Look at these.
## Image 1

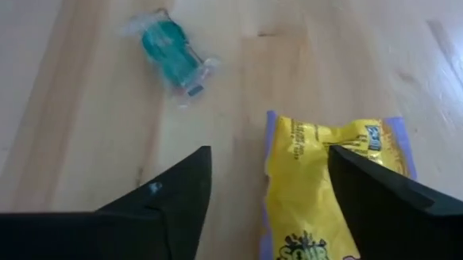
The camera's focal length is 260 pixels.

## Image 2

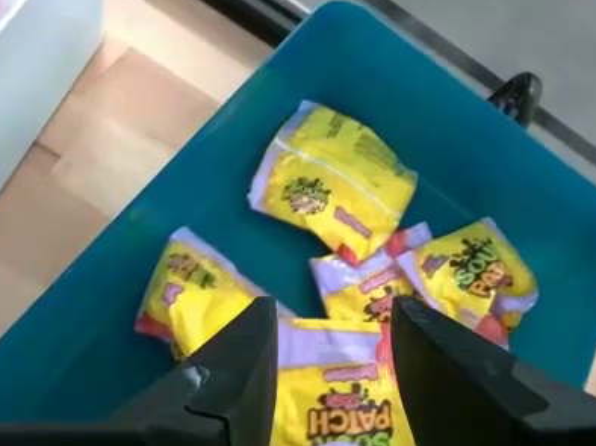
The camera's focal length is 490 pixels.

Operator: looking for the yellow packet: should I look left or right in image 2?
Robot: left
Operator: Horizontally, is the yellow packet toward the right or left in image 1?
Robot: right
